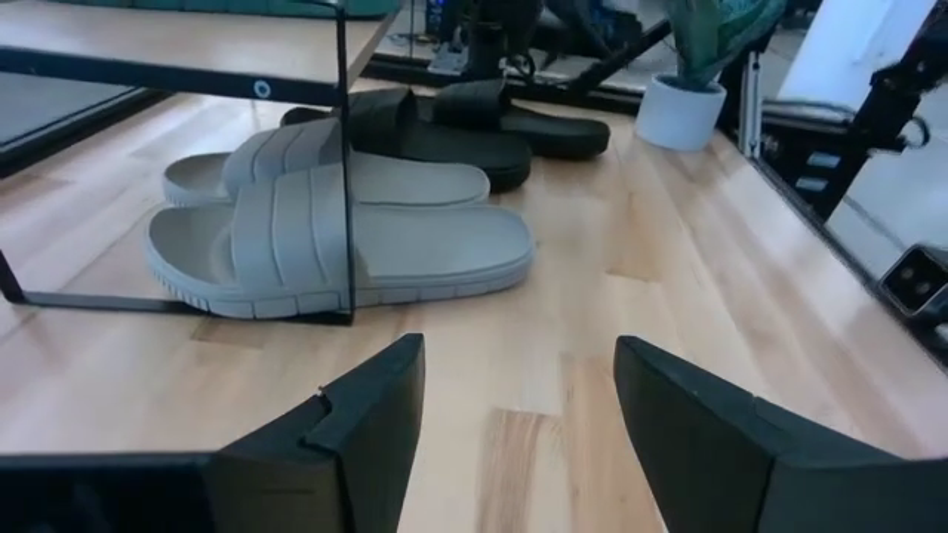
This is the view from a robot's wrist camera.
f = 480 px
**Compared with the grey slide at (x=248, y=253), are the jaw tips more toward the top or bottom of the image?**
Bottom.

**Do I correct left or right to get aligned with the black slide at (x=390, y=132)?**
Left.

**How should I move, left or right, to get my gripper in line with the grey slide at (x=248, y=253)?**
Left.

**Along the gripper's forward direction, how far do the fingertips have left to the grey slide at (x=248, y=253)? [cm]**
17.7 cm.

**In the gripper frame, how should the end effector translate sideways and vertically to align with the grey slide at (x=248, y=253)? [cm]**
15.0 cm left and 3.3 cm down.

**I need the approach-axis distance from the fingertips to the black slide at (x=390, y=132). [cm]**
36.6 cm.

